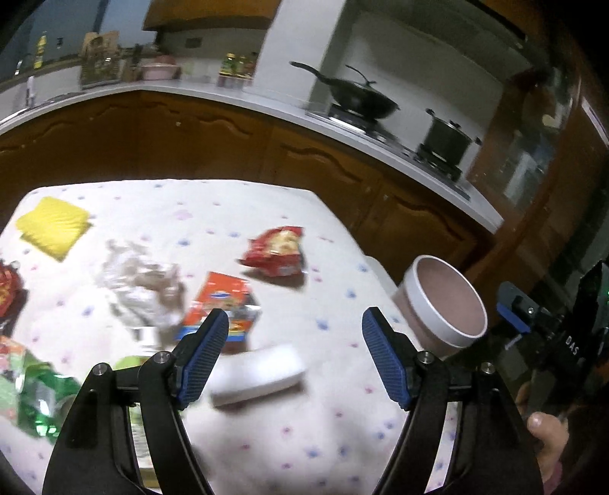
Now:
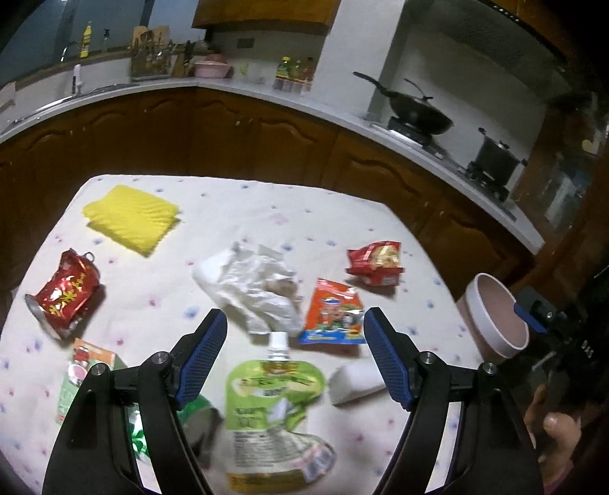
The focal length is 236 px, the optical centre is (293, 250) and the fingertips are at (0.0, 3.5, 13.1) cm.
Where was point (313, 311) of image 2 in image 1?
[197, 306]
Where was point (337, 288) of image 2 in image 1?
[227, 281]
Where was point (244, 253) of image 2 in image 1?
[120, 250]
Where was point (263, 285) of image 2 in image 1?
[133, 280]
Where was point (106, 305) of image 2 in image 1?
[28, 307]
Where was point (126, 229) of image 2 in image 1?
[44, 237]
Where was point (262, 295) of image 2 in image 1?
[125, 289]
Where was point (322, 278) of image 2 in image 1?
[212, 272]
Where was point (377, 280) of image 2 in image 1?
[274, 270]
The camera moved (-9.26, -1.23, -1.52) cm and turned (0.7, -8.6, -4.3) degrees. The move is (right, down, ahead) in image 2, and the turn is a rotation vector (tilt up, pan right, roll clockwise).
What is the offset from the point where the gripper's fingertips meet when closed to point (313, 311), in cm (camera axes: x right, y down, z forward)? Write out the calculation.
In image 1: (197, 306)
Lens distortion: too large to triangulate
Depth by eye ~ 25.5 cm
Right of the camera ~ 2.3 cm
Down from the camera ~ 6.7 cm
From the fingertips = (right, down, depth) - fingertips = (2.3, 6.7, 25.5) - (0.0, 3.5, 13.1) = (2.3, 3.2, 12.4) cm
Is that point where the fingertips would close? no
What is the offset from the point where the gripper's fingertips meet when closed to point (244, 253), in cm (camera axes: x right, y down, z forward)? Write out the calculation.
In image 1: (120, 250)
Lens distortion: too large to triangulate
Depth by eye ~ 21.5 cm
Right of the camera = (x - centre x) * depth / focal length = (244 - 293) * 21.5 / 236 = -4.5 cm
Down from the camera = (y - centre y) * depth / focal length = (253 - 250) * 21.5 / 236 = 0.3 cm
From the fingertips = (right, down, depth) - fingertips = (-4.5, 0.3, 21.5) - (0.0, 3.5, 13.1) = (-4.5, -3.2, 8.4) cm
Is that point where the fingertips would close? no
